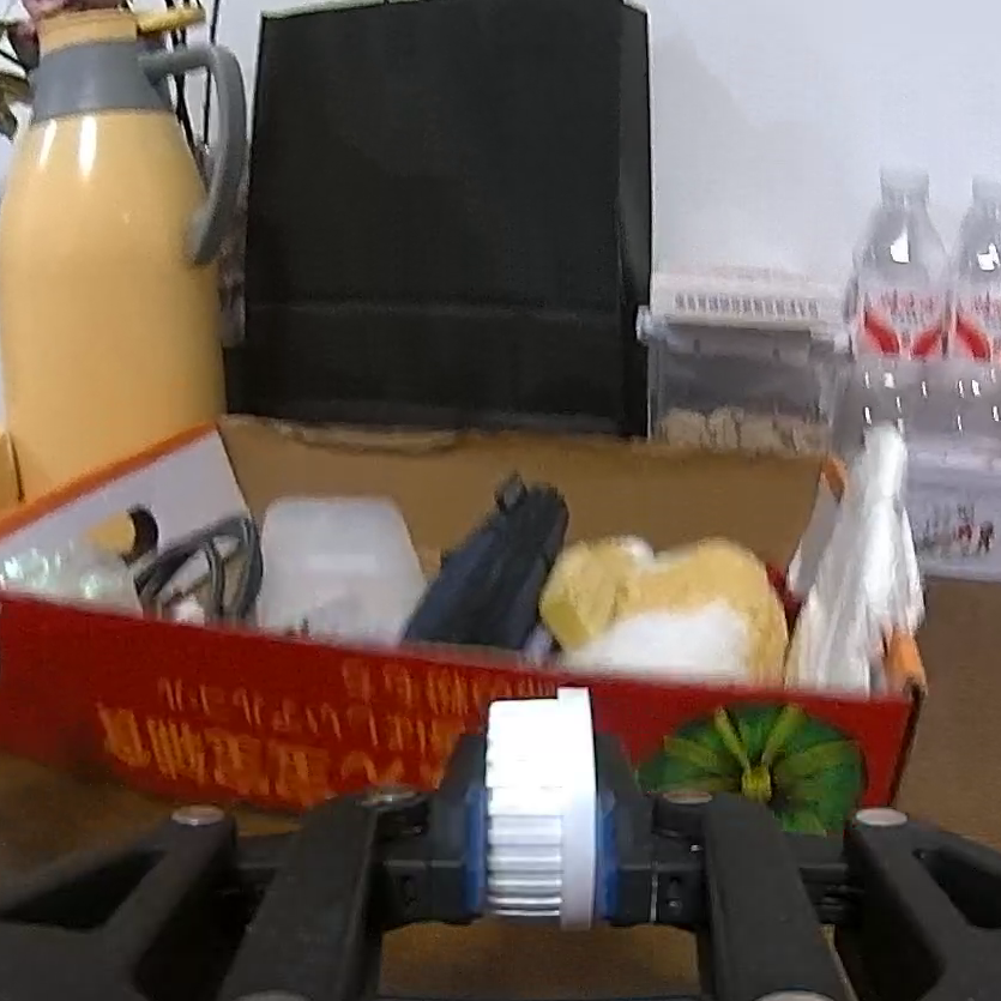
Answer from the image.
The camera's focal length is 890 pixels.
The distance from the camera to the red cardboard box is 10 in.
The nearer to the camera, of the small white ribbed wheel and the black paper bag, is the small white ribbed wheel.
